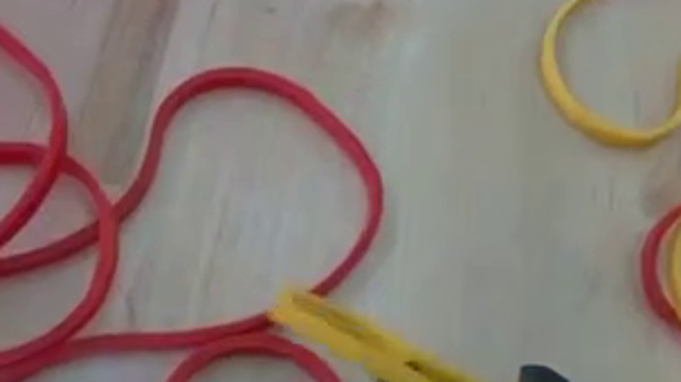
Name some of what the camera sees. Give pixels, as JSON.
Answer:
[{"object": "yellow rubber band", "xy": [353, 344]}]

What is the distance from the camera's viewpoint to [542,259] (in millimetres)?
121

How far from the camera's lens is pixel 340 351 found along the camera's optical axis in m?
0.108

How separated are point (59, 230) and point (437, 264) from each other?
57 millimetres

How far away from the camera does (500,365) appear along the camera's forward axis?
4.36 inches

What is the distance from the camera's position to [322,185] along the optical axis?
0.121 meters

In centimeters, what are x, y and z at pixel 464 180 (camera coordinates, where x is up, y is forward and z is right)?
(0.2, 12.6, 2.2)

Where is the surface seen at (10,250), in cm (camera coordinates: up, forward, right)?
(-0.9, 10.8, -4.7)

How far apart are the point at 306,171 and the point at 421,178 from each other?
0.019 m

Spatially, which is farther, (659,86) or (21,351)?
(659,86)

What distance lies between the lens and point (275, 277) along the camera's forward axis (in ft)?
0.368

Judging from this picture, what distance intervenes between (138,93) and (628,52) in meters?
0.095

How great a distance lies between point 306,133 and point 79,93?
3.6 cm

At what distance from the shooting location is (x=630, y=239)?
12.5 cm

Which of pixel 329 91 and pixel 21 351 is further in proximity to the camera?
pixel 329 91

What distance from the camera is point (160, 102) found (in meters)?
0.124

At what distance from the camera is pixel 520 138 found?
13.2cm
